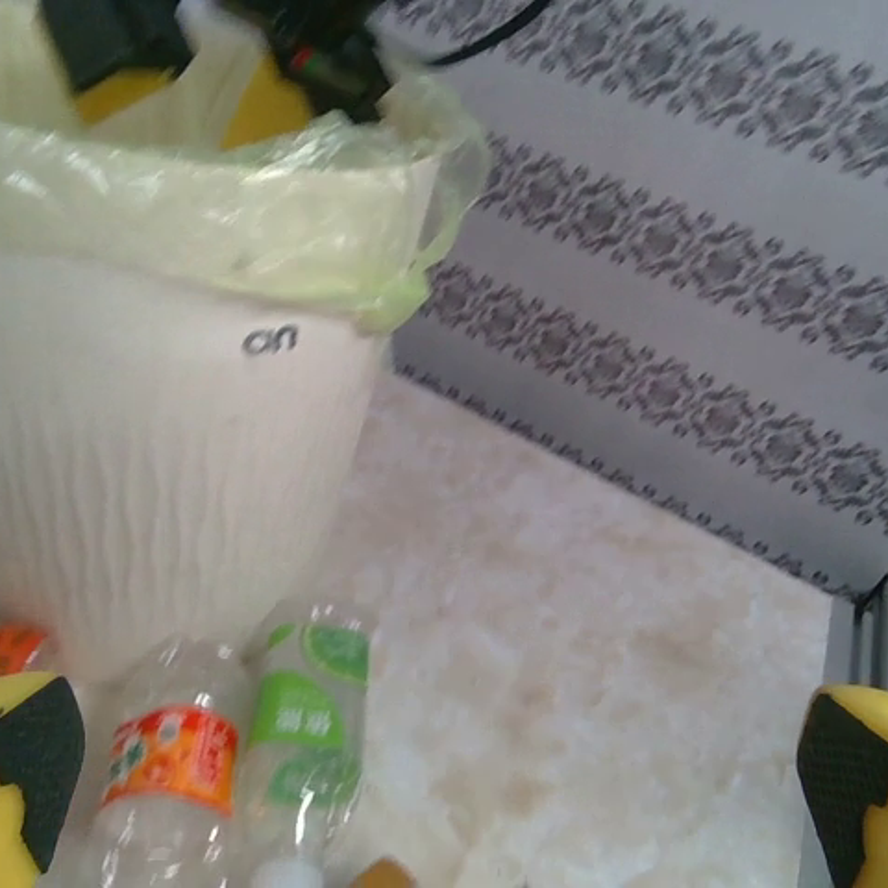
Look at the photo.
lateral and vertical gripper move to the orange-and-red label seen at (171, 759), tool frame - left 118 mm, down 191 mm
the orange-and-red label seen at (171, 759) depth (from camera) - 320 mm
